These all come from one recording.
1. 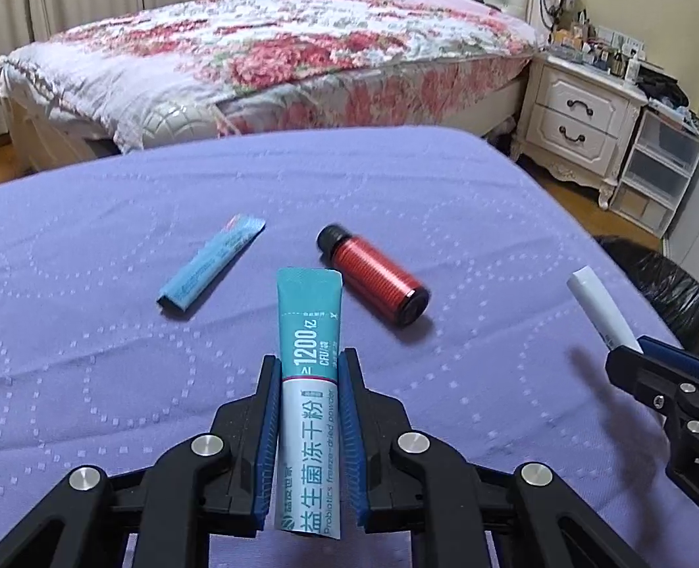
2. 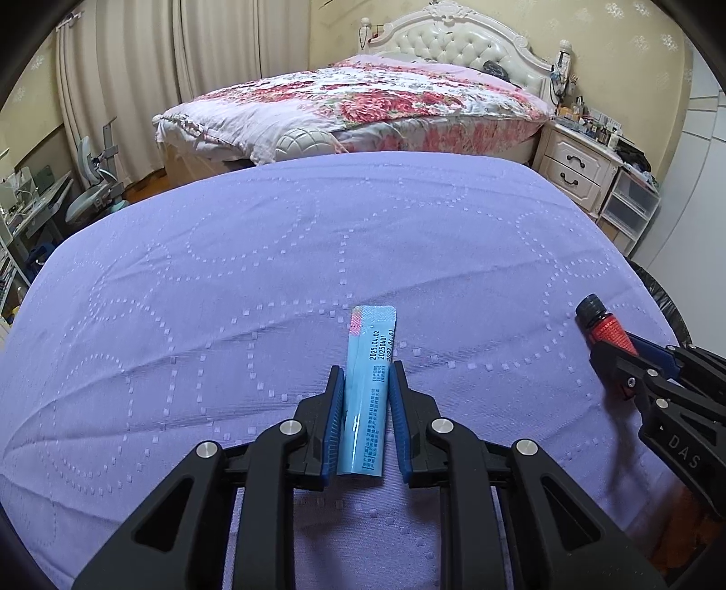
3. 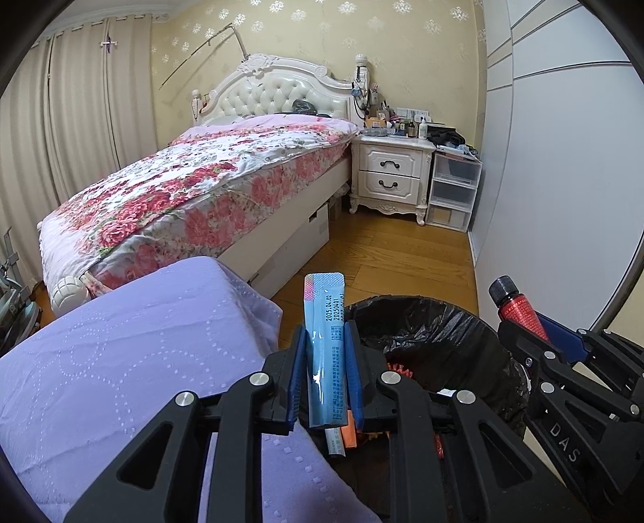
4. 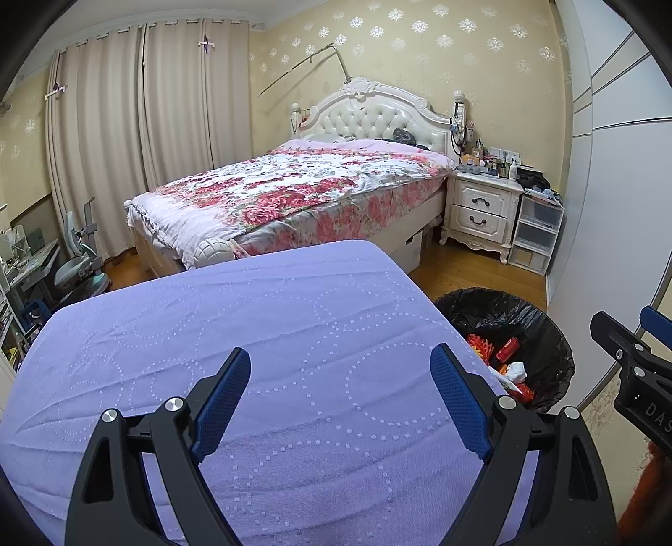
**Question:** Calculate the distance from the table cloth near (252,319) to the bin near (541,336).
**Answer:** roughly 47.1 centimeters

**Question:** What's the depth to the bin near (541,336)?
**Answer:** roughly 34.8 centimeters

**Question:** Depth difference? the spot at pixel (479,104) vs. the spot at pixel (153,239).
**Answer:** roughly 70.6 centimeters

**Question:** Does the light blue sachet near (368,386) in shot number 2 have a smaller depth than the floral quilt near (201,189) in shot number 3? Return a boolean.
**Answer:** true

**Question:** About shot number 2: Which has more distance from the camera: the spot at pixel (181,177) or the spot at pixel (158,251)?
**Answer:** the spot at pixel (181,177)

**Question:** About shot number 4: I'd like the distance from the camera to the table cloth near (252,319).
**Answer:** roughly 29.5 centimeters

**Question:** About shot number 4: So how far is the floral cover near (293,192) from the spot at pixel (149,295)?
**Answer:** roughly 53.2 centimeters

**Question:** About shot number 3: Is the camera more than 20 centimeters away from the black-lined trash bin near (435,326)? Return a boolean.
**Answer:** true

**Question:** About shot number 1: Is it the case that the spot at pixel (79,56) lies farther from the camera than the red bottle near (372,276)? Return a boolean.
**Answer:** true

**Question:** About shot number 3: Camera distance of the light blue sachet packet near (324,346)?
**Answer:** roughly 11.5 centimeters

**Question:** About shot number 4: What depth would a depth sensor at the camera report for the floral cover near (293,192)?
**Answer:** roughly 75.2 centimeters

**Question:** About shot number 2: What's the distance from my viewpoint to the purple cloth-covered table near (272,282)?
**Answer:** roughly 16.2 centimeters

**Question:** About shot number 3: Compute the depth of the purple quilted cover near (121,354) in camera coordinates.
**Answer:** roughly 16.4 centimeters

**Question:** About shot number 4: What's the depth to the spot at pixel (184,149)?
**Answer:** roughly 212.0 centimeters

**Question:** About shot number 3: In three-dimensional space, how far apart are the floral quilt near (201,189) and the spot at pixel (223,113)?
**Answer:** roughly 200.6 centimeters

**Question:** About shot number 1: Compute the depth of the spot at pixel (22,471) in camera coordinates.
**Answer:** roughly 11.7 centimeters

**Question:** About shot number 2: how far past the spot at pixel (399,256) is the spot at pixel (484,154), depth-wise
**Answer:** roughly 64.9 centimeters

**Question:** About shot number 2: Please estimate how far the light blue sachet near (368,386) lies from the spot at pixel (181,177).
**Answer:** roughly 181.1 centimeters

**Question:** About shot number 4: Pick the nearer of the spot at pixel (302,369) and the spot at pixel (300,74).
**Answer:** the spot at pixel (302,369)

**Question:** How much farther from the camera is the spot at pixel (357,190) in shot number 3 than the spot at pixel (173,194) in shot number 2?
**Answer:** 135.6 centimeters

